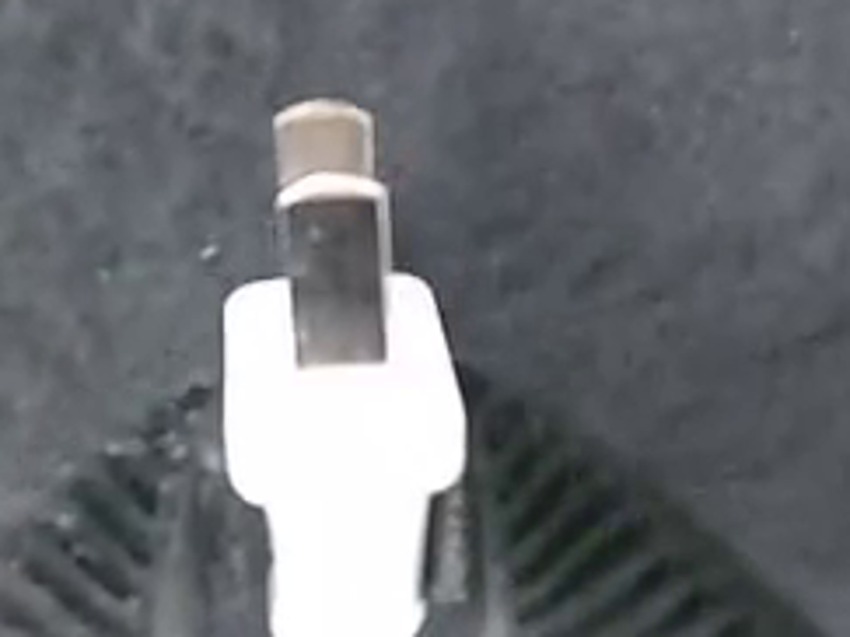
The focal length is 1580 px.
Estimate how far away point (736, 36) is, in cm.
12.3
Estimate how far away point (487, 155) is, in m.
0.126
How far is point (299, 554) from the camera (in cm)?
11.5
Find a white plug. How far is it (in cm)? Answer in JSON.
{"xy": [348, 379], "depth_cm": 11.3}
